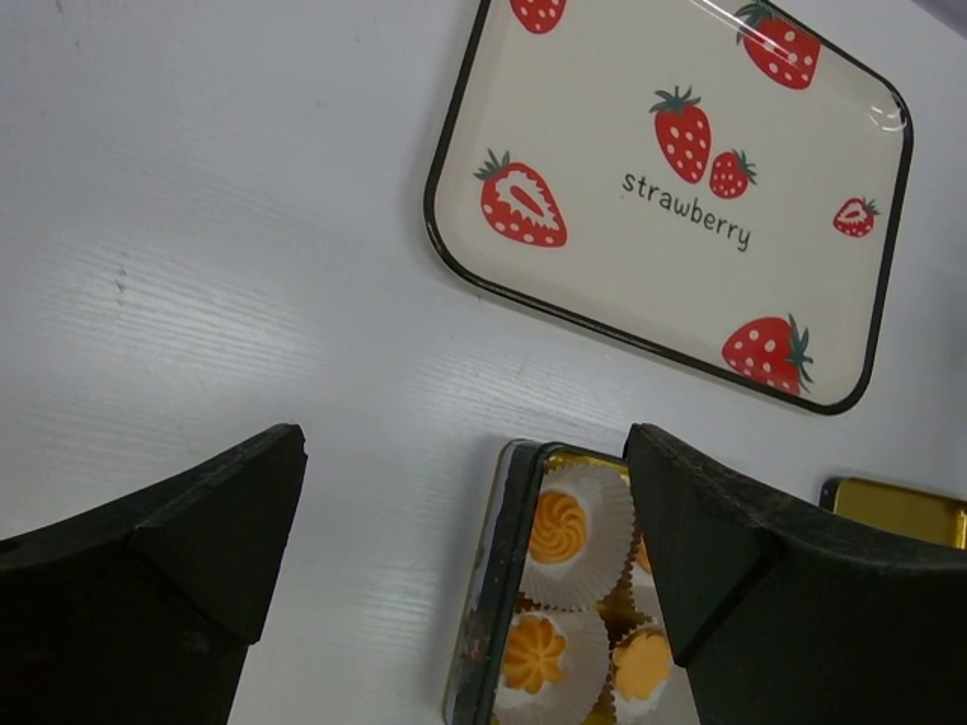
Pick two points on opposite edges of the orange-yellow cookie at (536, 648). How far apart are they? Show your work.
Actual size: about 4.1 cm
Edges: (529, 692), (541, 619)
Apparent size = sqrt((541 - 529)^2 + (692 - 619)^2) = 74 px
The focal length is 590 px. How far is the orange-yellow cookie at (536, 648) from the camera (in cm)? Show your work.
Depth = focal length * actual size / apparent size = 590 * 4.1 / 74 = 32.7 cm
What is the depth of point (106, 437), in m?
0.276
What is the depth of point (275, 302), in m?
0.304
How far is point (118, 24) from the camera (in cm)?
28.2
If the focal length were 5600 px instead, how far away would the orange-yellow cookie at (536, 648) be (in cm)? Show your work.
Depth = focal length * actual size / apparent size = 5600 * 4.1 / 74 = 310.3 cm
